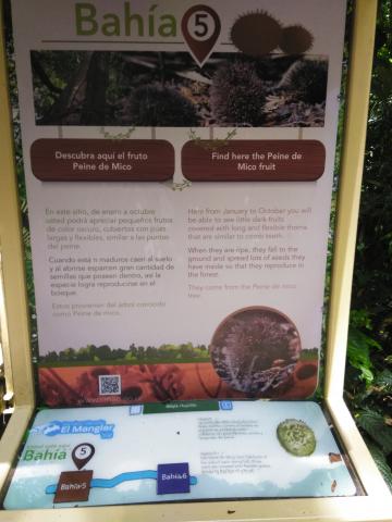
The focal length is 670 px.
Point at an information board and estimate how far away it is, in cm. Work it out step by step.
Position in the image: (171, 465)
Endpoints: (17, 465), (338, 449)
Span in pixels = sqrt((338 - 17)^2 + (465 - 449)^2) = 321 px
Real span ≈ 56.0 cm
Depth = focal length * real span / span in pixels = 670 * 56.0 / 321 = 116.9 cm
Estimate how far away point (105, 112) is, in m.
1.167
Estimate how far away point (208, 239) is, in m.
1.238
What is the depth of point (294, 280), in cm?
127.1
